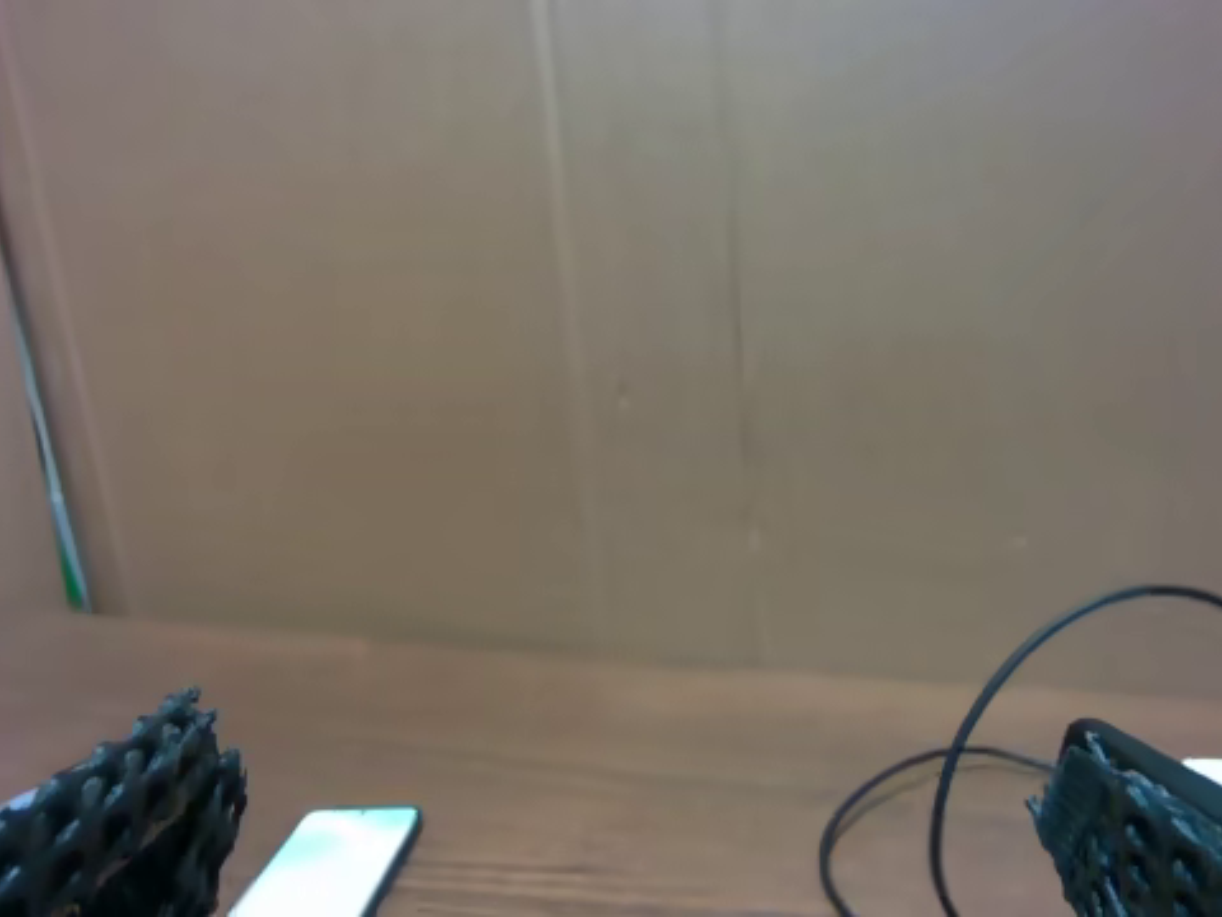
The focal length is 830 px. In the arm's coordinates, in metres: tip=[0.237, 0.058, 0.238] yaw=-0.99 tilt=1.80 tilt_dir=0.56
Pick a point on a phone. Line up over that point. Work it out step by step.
Phone: at (324, 877)
Spot straight below the gripper: below the picture
Gap right in the picture ≈ -0.203 m
Gap up in the picture ≈ 0.305 m
Picture right, in the arm's axes = (cos(yaw), sin(yaw)) = (cos(-0.99), sin(-0.99)) = (0.549, -0.836)
Picture up, in the arm's axes = (-sin(yaw), cos(yaw)) = (0.836, 0.549)
Move = gap right * picture right + gap up * picture up = -0.203 * (0.549, -0.836) + 0.305 * (0.836, 0.549) = (0.144, 0.337) m
Target = tip + move = (0.237, 0.058) + (0.144, 0.337) = (0.381, 0.395) m
Distance to move = sqrt(0.144^2 + 0.337^2) = 0.366 m
Lined up already (within 0.02 m)? 0.366 >= 0.02, so no
